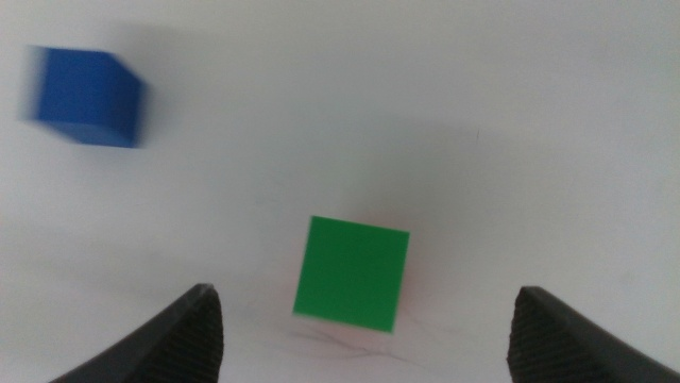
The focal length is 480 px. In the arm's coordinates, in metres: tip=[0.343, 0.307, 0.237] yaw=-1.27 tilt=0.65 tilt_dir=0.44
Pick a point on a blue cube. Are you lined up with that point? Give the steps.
Blue cube: at (87, 98)
Where the gripper would land if it went straight down: (379, 326)
Error right in the image ≈ -0.189 m
Error up in the image ≈ 0.142 m
Image right, in the arm's axes = (cos(yaw), sin(yaw)) = (cos(-1.27), sin(-1.27)) = (0.296, -0.955)
Image up, in the arm's axes = (-sin(yaw), cos(yaw)) = (0.955, 0.296)
Move = error right * image right + error up * image up = -0.189 * (0.296, -0.955) + 0.142 * (0.955, 0.296) = (0.080, 0.223) m
New position = tip + move = (0.343, 0.307) + (0.080, 0.223) = (0.423, 0.530) m
Distance to move = sqrt(0.080^2 + 0.223^2) = 0.237 m
Lined up (within 0.02 m)? 0.237 >= 0.02, so no
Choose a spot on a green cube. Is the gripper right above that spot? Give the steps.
Green cube: at (351, 273)
Where the gripper would land if it went straight down: (379, 326)
Error right in the image ≈ -0.014 m
Error up in the image ≈ 0.025 m
Image right, in the arm's axes = (cos(yaw), sin(yaw)) = (cos(-1.27), sin(-1.27)) = (0.296, -0.955)
Image up, in the arm's axes = (-sin(yaw), cos(yaw)) = (0.955, 0.296)
Move = error right * image right + error up * image up = -0.014 * (0.296, -0.955) + 0.025 * (0.955, 0.296) = (0.020, 0.021) m
New position = tip + move = (0.343, 0.307) + (0.020, 0.021) = (0.363, 0.328) m
Distance to move = sqrt(0.020^2 + 0.021^2) = 0.029 m
Lined up (within 0.02 m)? 0.029 >= 0.02, so no
